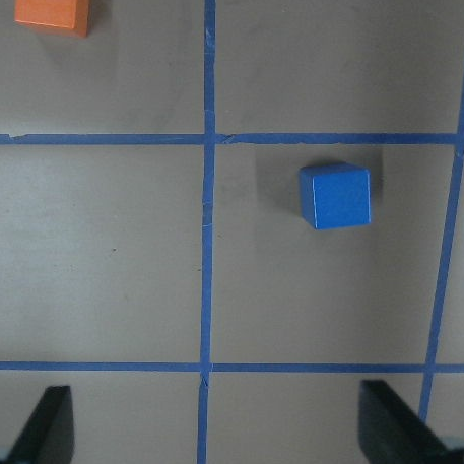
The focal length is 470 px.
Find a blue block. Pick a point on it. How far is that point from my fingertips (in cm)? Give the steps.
Where the fingertips would meet: pixel (212, 393), depth ≈ 16.0 cm
Blue block: pixel (334, 190), depth ≈ 41.0 cm
Forward = object depth − fingertip depth = 41.0 − 16.0 = 25.0 cm
Right of the fingertips ≈ 12.4 cm
Down from the fingertips ≈ -8.6 cm
Distance = √(forward² + right² + down²) = √(25.0² + 12.4² + (-8.6)²) = 29.2 cm
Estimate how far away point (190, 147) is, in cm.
45.2
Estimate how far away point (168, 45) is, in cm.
43.1
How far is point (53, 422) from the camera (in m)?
0.12
